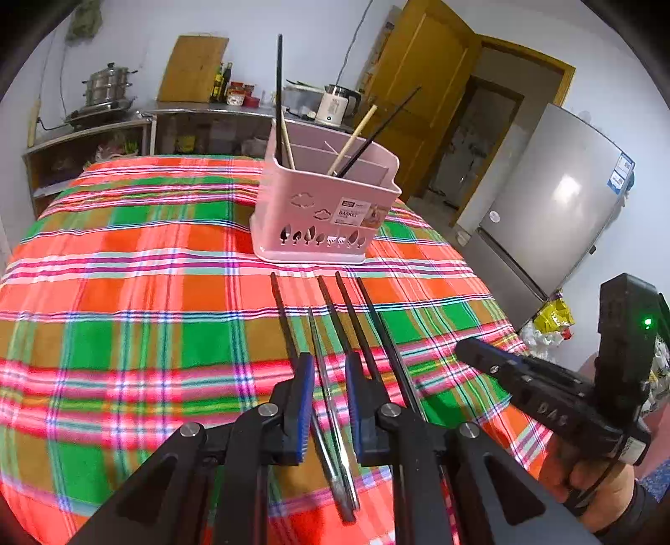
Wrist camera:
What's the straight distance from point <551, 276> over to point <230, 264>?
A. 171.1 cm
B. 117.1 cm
B. 117.1 cm
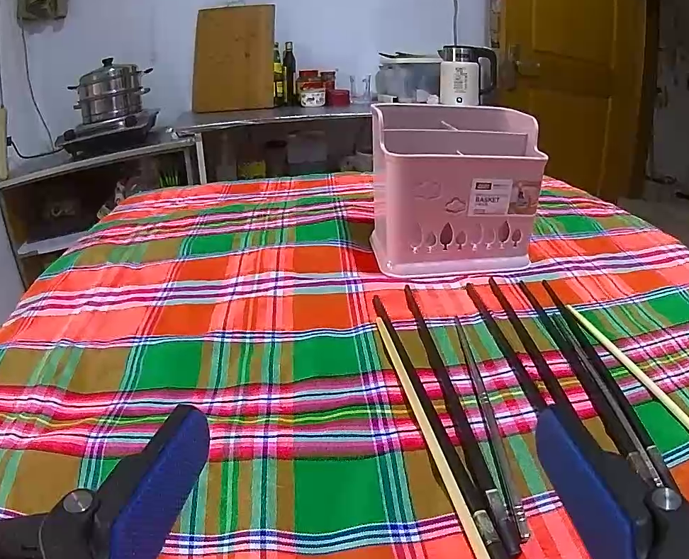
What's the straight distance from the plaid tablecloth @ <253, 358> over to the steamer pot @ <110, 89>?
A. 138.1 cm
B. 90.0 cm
A. 138.1 cm
